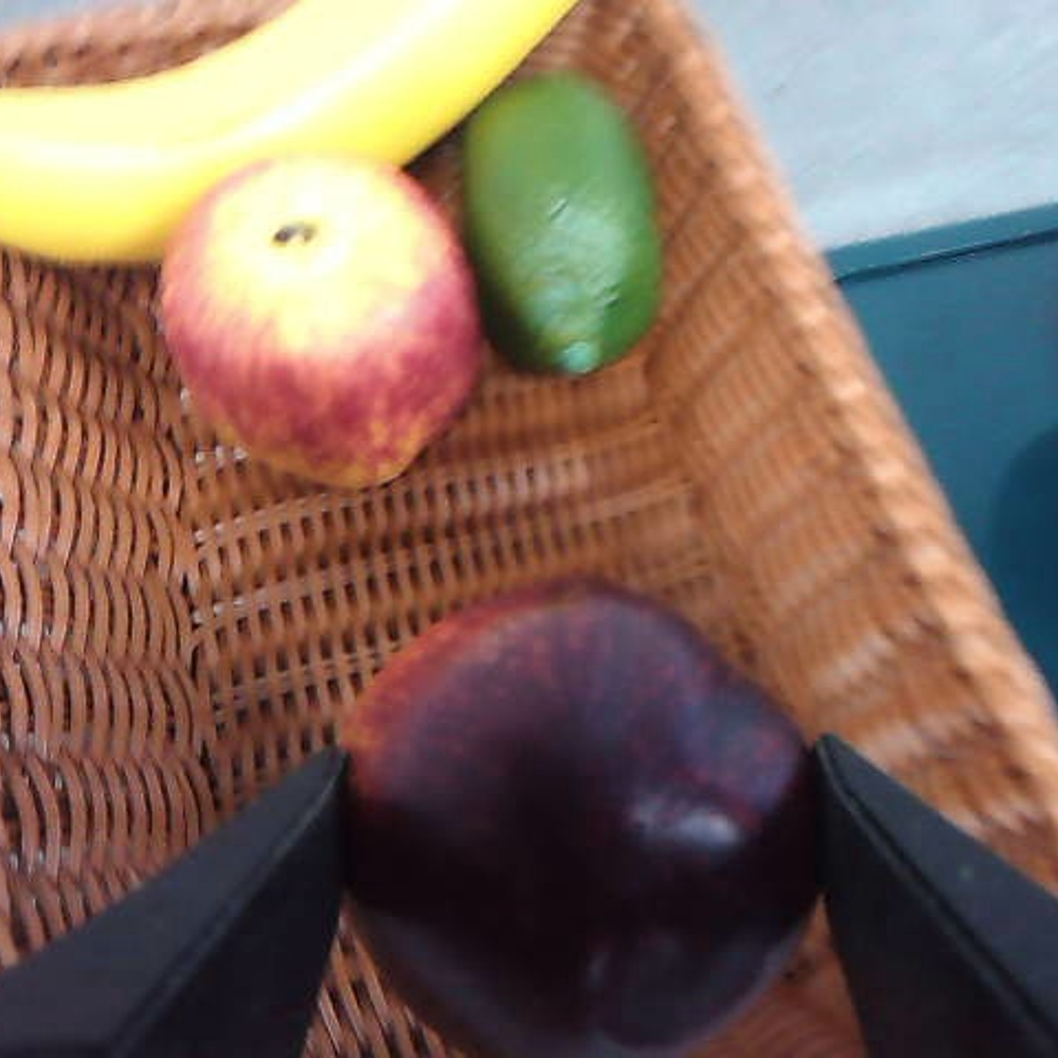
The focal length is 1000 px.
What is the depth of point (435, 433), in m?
0.237
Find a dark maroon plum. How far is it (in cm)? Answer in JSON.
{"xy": [583, 849], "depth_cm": 10.1}
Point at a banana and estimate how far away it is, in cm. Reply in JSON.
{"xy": [197, 109], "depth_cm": 23.6}
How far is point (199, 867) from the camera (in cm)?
9.2
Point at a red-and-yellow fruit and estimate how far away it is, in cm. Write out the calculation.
Position in the image: (322, 314)
Edge pixels: (207, 196), (442, 431)
Span in the image = sqrt((442 - 207)**2 + (431 - 196)**2) = 332 px
Real span ~ 7.1 cm
Depth = focal length * real span / span in the image = 1000 * 7.1 / 332 = 21.4 cm
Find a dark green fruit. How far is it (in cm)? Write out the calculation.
Position in the image: (563, 221)
Edge pixels: (534, 76), (586, 374)
Span in the image = sqrt((586 - 534)**2 + (374 - 76)**2) = 303 px
Real span ~ 7.8 cm
Depth = focal length * real span / span in the image = 1000 * 7.8 / 303 = 25.7 cm
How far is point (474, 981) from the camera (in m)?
0.102
